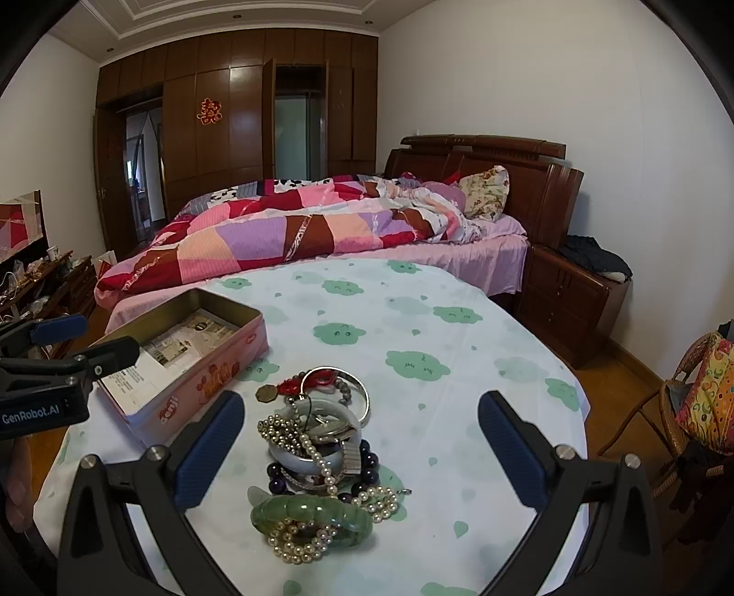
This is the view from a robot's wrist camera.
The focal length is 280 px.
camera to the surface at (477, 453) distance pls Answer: Its depth is about 197 mm.
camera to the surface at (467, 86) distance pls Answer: Its depth is about 1619 mm.
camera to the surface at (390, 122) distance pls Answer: Its depth is about 2809 mm.
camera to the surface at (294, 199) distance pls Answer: Its depth is about 1190 mm.
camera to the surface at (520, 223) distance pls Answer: Its depth is about 1381 mm.
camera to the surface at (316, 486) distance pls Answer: Its depth is about 165 mm.
